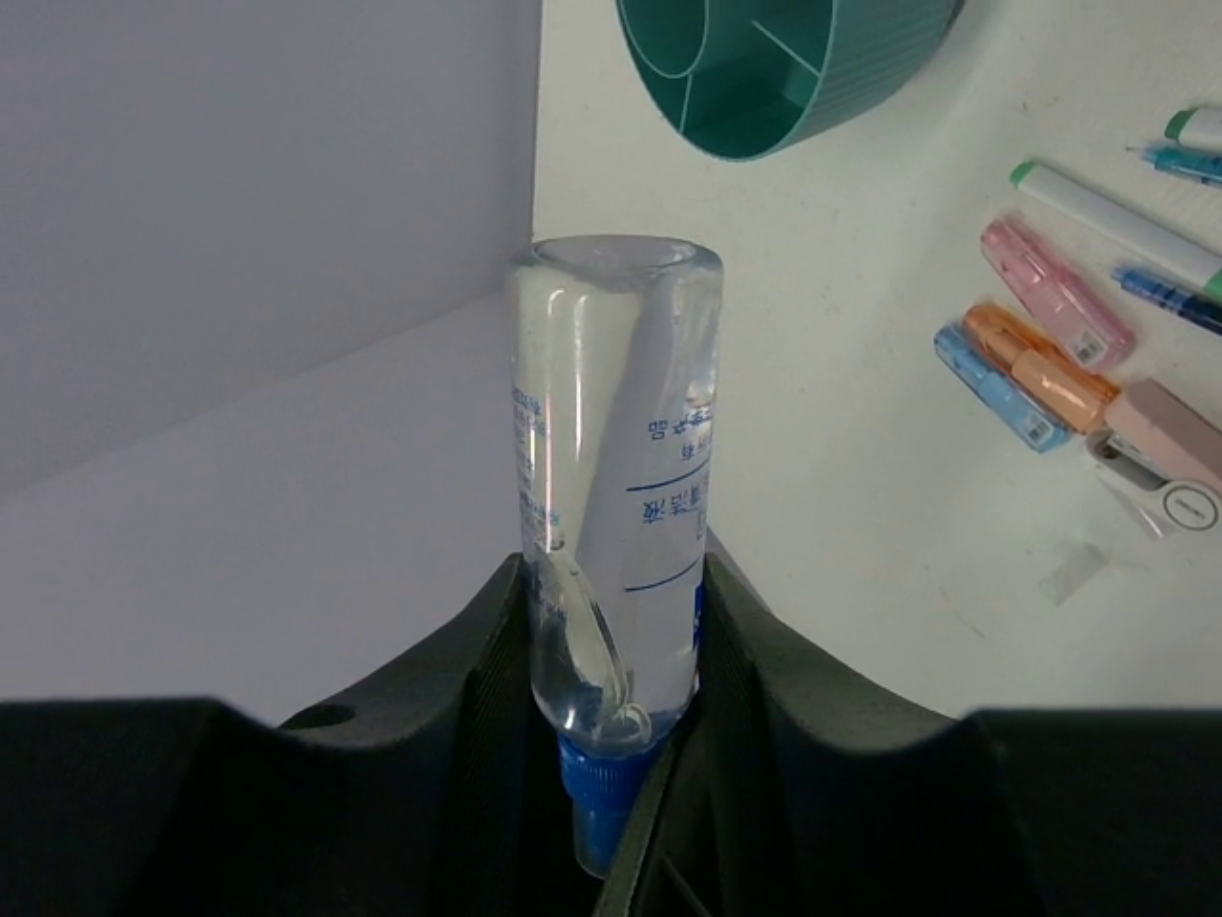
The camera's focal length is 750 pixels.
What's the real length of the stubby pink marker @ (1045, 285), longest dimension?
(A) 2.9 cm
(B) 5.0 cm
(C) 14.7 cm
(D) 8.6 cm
(D)
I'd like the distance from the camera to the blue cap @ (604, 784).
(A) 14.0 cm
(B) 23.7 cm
(A)
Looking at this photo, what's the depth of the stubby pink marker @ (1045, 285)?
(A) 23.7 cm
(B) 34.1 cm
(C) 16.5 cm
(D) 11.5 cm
(B)
